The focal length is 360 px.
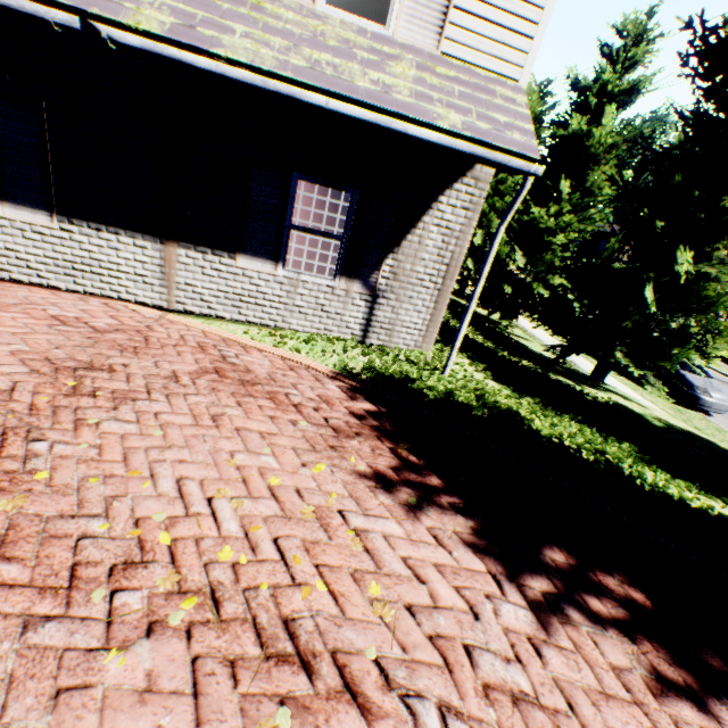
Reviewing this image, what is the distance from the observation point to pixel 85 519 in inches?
99.0

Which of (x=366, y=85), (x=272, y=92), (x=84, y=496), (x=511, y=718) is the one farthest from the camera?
(x=366, y=85)

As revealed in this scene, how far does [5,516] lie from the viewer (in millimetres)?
2414

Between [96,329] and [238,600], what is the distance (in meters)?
4.55

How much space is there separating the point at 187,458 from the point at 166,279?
397 cm

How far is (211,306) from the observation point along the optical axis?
20.7ft

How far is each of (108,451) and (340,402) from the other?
2.45 meters

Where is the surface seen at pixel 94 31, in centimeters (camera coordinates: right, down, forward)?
(-263, -325, 355)

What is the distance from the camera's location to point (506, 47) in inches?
203

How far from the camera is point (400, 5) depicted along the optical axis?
481 cm

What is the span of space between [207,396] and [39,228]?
414 centimetres

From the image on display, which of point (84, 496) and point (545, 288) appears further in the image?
point (545, 288)

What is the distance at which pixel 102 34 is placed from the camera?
3568 millimetres

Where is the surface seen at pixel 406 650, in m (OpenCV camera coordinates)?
(0.25, 1.70, 2.17)

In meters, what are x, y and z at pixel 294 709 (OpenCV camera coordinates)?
(-0.35, 1.72, 1.82)

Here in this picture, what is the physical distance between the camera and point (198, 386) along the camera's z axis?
431cm

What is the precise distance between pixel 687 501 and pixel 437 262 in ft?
16.9

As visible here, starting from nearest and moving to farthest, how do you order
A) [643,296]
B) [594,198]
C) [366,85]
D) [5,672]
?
[5,672], [366,85], [643,296], [594,198]

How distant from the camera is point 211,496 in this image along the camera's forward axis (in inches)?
114

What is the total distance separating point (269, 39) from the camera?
4.21m

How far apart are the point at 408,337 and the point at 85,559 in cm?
569

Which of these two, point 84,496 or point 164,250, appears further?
point 164,250
